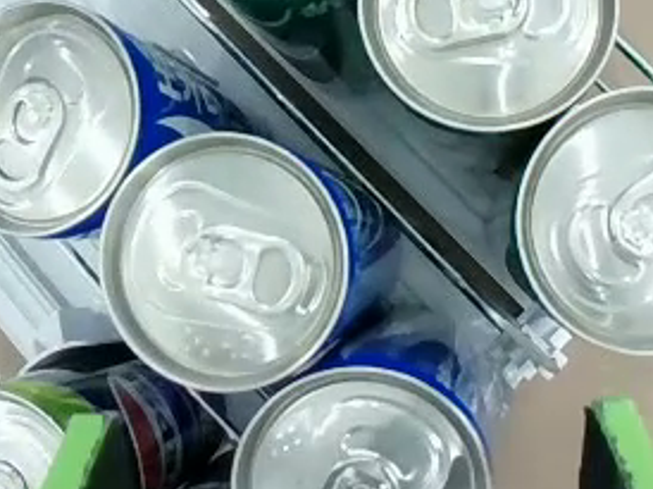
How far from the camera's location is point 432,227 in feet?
0.99

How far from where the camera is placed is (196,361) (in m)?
0.17

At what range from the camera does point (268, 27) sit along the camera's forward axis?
20.6cm

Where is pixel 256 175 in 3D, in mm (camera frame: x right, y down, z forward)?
(-14, -13, 168)

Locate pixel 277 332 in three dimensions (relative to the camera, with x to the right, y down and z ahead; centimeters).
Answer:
(-1.0, 1.7, 16.8)

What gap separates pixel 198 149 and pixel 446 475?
0.08 meters

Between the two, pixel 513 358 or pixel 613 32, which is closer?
pixel 613 32

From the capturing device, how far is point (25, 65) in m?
0.18

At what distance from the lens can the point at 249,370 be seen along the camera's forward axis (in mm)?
169

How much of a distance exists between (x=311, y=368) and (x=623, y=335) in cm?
6.3

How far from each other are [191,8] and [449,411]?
207mm

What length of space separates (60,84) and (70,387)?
0.08m

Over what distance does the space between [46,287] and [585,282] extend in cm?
22.8

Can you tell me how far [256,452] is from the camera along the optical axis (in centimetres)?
16.9

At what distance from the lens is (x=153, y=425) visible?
0.749 feet

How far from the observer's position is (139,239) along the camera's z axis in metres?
0.17

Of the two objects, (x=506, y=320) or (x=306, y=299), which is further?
(x=506, y=320)

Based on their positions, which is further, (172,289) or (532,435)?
(532,435)

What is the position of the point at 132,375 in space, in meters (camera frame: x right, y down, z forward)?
(-0.055, 0.037, 0.237)

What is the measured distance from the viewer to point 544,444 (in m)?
0.30
